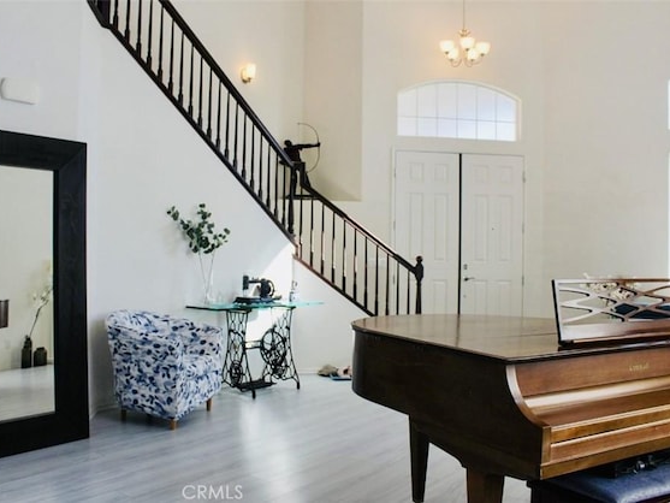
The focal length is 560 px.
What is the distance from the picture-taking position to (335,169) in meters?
7.26

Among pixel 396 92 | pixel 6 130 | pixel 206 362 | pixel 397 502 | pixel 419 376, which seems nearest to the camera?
pixel 419 376

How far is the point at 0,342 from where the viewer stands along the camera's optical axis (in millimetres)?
3524

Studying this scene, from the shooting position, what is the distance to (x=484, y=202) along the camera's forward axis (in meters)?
7.38

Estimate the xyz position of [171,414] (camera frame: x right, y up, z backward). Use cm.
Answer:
(-118, -118, -404)

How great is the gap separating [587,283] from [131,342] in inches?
121

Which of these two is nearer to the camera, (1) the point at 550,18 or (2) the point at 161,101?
(2) the point at 161,101

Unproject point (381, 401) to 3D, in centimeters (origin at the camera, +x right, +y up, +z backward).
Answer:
(20, -65, -245)

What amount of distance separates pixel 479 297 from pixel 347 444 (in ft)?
12.8

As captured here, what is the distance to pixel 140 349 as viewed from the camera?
405 centimetres

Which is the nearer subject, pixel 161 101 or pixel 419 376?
pixel 419 376

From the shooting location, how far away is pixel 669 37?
7.23m

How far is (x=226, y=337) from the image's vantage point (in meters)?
5.46

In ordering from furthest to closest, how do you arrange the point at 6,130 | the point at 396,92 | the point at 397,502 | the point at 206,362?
the point at 396,92, the point at 206,362, the point at 6,130, the point at 397,502

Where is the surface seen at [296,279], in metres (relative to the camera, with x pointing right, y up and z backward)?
(-0.41, -0.30, -6.03)

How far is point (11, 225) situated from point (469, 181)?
17.8ft

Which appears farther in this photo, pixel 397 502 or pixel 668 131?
pixel 668 131

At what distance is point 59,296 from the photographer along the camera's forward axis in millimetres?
3719

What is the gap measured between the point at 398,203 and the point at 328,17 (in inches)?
104

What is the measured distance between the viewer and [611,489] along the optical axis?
2.00 meters

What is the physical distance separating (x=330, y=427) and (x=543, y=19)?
6.18 meters

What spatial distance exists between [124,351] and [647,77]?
709cm

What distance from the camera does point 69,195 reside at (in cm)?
377
